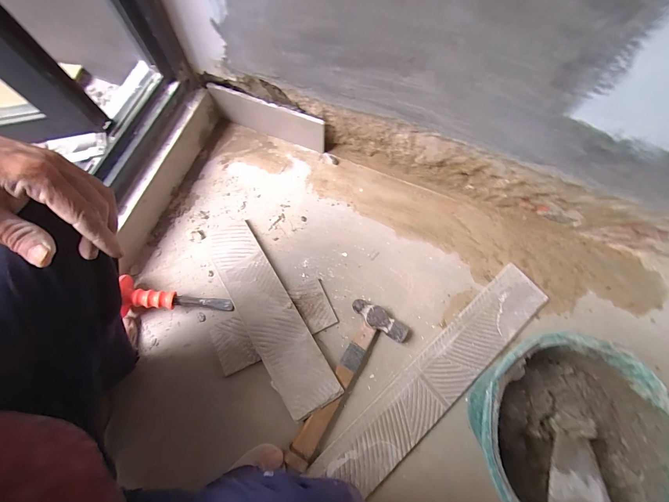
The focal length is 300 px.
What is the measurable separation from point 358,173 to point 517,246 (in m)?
0.379

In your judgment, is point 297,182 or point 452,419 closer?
point 452,419

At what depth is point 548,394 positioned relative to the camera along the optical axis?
0.461m

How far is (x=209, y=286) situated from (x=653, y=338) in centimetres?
88.3

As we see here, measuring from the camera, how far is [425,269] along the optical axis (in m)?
0.626

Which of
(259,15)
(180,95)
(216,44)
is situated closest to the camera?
(259,15)

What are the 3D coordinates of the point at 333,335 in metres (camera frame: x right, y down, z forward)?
(-0.002, 0.164, 0.582)

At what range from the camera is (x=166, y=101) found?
561 millimetres

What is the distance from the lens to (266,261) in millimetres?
594

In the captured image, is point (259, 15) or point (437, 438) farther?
point (437, 438)

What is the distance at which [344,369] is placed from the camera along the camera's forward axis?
1.774 ft

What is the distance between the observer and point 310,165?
2.237 ft

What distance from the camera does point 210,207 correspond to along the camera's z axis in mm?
636

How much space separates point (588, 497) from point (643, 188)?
43.6 centimetres

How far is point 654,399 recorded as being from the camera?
41.2cm

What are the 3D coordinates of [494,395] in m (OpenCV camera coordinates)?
(0.211, 0.191, 0.399)

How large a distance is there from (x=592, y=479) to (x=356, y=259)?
45.4 centimetres

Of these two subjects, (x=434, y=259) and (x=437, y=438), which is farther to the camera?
(x=434, y=259)

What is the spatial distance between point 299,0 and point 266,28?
7.9 cm

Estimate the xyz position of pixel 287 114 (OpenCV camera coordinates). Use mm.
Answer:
(-94, -276, 610)

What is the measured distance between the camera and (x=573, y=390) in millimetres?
464

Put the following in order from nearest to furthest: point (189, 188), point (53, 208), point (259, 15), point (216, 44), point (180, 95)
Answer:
1. point (53, 208)
2. point (259, 15)
3. point (216, 44)
4. point (180, 95)
5. point (189, 188)

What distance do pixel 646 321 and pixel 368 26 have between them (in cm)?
75.2
